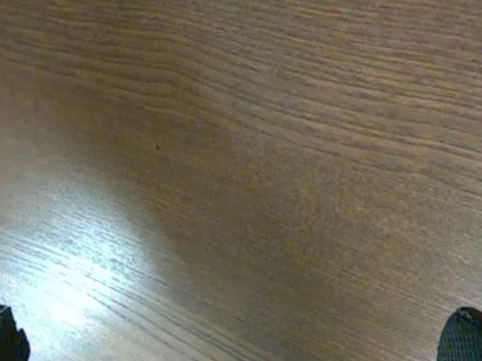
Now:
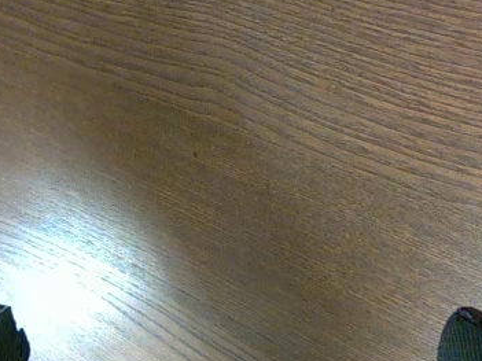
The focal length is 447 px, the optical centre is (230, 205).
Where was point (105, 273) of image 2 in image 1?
[87, 270]
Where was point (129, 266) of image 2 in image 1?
[109, 262]
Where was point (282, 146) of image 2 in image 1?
[235, 132]
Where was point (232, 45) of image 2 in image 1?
[181, 40]
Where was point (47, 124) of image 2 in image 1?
[22, 131]
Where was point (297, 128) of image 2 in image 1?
[247, 113]
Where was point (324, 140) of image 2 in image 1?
[273, 123]
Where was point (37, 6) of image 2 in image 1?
[2, 18]
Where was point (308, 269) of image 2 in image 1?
[271, 249]
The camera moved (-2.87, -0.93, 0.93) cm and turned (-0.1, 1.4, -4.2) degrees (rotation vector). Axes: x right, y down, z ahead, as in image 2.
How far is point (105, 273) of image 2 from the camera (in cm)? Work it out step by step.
Match in image 1: (87, 270)
Lens distortion: small
With the camera's turn undone = (87, 270) rotated by (0.1, -1.4, 4.2) degrees = (71, 259)
Parallax in x = 71 − 105 = -34 px
Pixels from centre = 71 − 230 = -159 px
Depth = (focal length × move right − pixels from centre × move ahead) ÷ parallax = (447 × (-2.87) − (-159) × 0.93) ÷ (-34) = (-1282.89 − (-147.87)) ÷ (-34) = -1135.02 ÷ (-34) = 33.4 cm
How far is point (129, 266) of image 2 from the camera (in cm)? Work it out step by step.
Match in image 1: (109, 262)
Lens distortion: small
With the camera's turn undone = (109, 262) rotated by (0.1, -1.4, 4.2) degrees = (93, 252)
Parallax in x = 93 − 129 = -36 px
Pixels from centre = 93 − 230 = -137 px
Depth = (focal length × move right − pixels from centre × move ahead) ÷ parallax = (447 × (-2.87) − (-137) × 0.93) ÷ (-36) = (-1282.89 − (-127.41)) ÷ (-36) = -1155.48 ÷ (-36) = 32.1 cm
